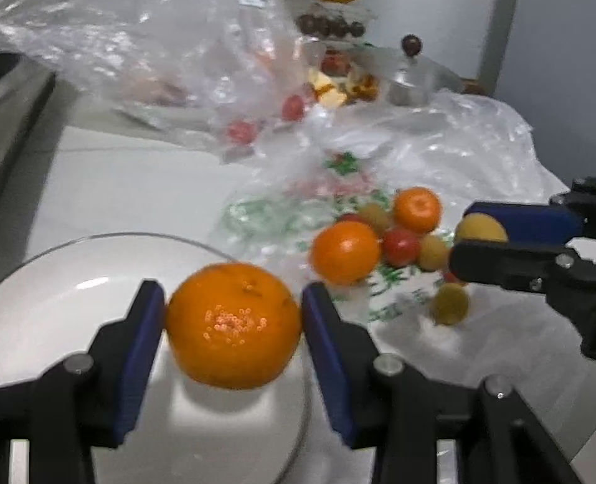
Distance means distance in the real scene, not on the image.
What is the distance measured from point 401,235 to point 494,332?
101mm

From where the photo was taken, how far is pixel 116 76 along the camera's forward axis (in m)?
0.31

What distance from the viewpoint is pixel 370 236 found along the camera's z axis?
0.787 ft

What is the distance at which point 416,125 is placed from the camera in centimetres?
31.4

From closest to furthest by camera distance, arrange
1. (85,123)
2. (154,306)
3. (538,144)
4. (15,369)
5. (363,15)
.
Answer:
(154,306) < (15,369) < (85,123) < (363,15) < (538,144)

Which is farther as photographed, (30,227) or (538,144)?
(538,144)

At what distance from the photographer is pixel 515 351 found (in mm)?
232

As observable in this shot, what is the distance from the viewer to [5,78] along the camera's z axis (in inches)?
9.10

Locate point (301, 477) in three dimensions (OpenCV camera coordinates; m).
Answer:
(0.007, 0.112, 0.157)

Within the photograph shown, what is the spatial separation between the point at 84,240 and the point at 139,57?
213mm

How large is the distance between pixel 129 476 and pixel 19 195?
253mm

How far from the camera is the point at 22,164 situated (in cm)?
29.3

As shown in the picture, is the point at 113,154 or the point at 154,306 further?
the point at 113,154

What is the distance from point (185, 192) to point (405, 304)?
193 millimetres

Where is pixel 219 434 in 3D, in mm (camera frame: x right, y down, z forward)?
(-34, 94, 165)

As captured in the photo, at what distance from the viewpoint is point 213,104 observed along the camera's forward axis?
0.33 metres

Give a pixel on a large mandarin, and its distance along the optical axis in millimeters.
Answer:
[232, 324], 107 millimeters

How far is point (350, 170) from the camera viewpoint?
30.8 cm

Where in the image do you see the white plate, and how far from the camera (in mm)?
[33, 312], 175 mm
